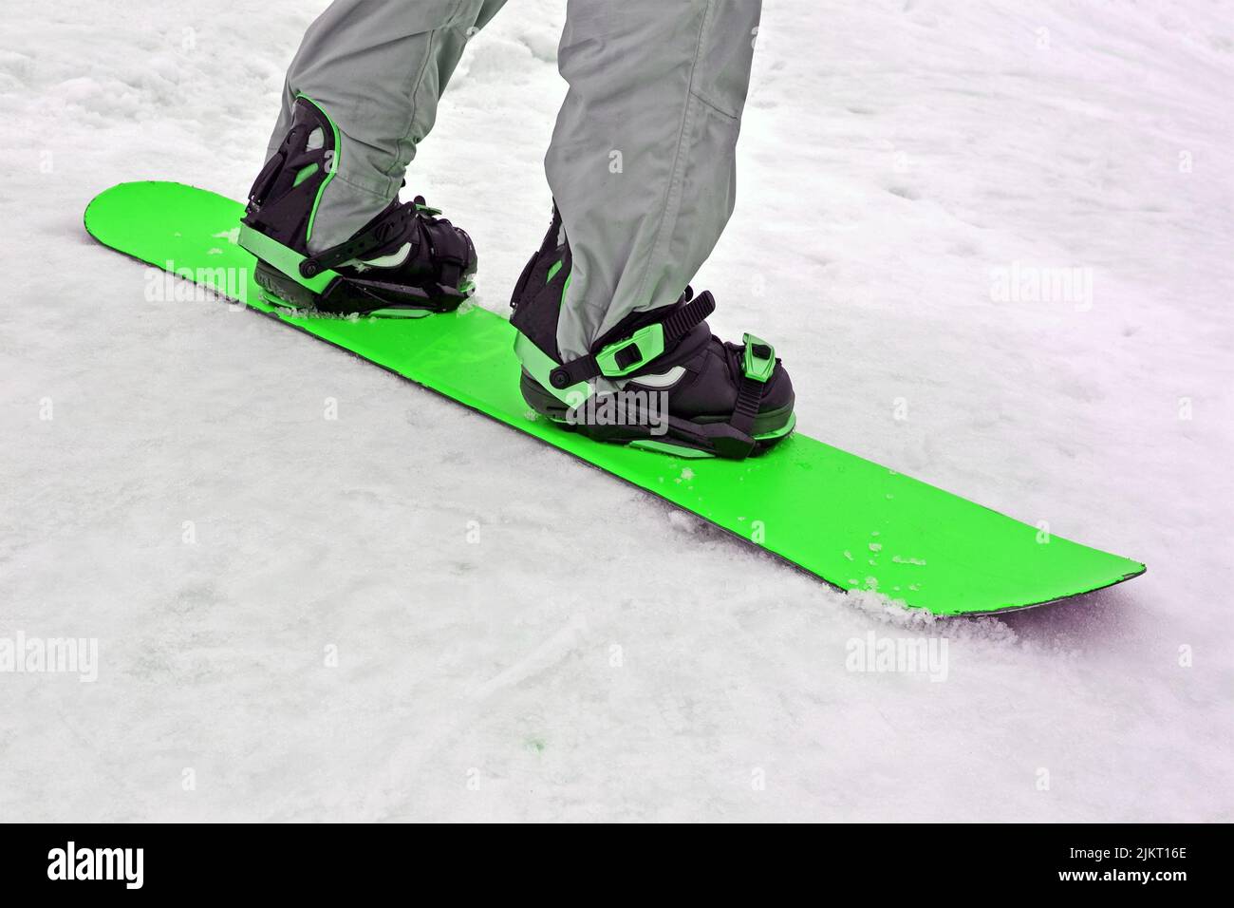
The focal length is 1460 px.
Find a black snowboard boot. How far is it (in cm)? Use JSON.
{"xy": [650, 373], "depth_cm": 153.9}
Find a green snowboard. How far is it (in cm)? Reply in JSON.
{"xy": [729, 494], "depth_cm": 149.1}
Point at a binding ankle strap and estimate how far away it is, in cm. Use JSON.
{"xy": [634, 346], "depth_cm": 151.5}
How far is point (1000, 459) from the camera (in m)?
1.658
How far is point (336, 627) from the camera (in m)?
1.248
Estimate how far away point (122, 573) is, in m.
1.272
